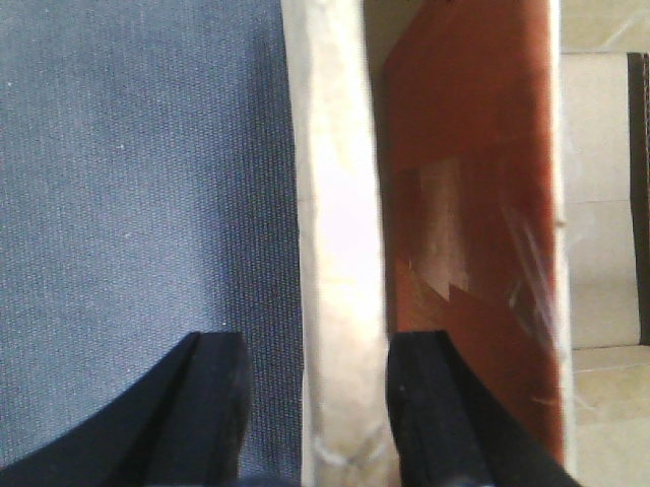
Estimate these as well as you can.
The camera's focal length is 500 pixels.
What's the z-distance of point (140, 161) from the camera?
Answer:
~25.9 cm
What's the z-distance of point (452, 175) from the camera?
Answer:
~15.7 cm
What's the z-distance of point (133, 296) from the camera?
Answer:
~26.1 cm
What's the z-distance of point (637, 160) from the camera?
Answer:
~26.5 cm
